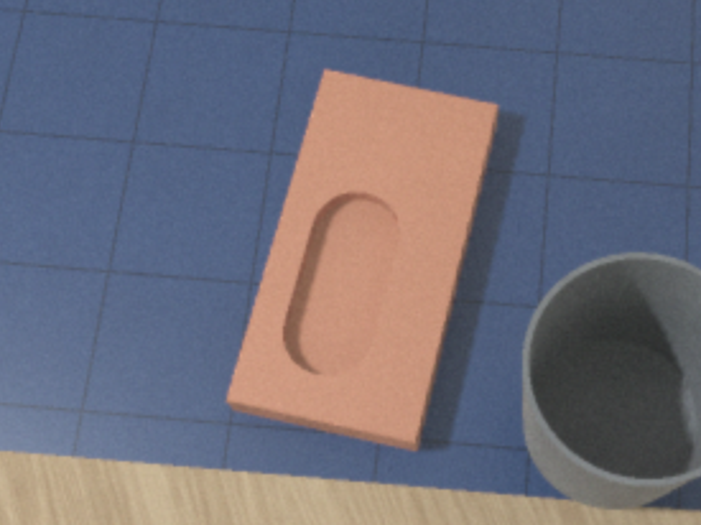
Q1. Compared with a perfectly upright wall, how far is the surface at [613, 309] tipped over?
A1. 3°

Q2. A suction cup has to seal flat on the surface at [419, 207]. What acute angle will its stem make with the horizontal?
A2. 90°

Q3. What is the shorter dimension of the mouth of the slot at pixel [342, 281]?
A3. 3 centimetres

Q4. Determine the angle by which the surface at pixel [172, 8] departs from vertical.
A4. 90°

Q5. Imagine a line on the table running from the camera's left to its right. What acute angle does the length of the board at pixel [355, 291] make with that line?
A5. 75°

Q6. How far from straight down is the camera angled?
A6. 22°

